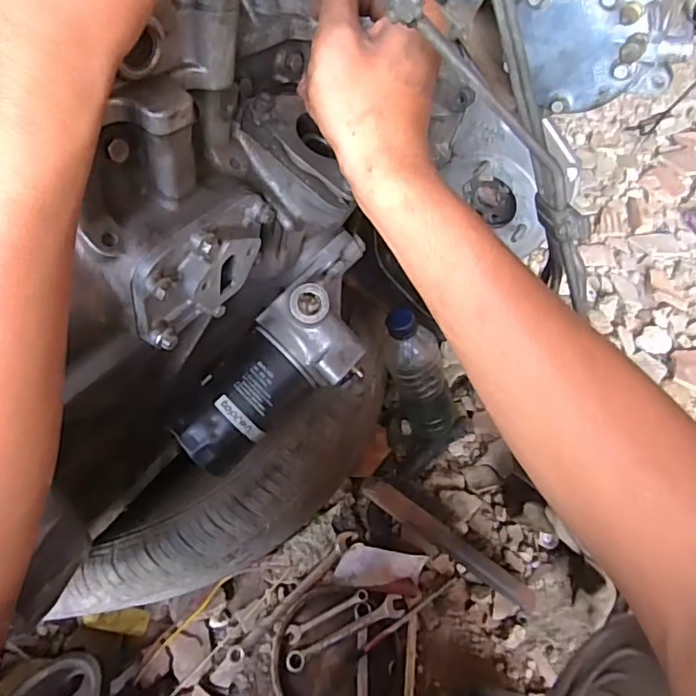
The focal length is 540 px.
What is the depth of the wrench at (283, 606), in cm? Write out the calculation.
Edges: (353, 534), (231, 661)
Physical span across the view ≈ 20.7 cm
Span in pixels = √((353 - 231)² + (661 - 534)²) = 176 px
Distance = focal length × physical span / span in pixels = 540 × 20.7 / 176 = 63.5 cm
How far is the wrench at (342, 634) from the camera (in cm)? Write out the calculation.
Edges: (286, 669), (399, 605)
Physical span across the view ≈ 14.7 cm
Span in pixels = √((399 - 286)² + (669 - 605)²) = 130 px
Distance = focal length × physical span / span in pixels = 540 × 14.7 / 130 = 61.1 cm
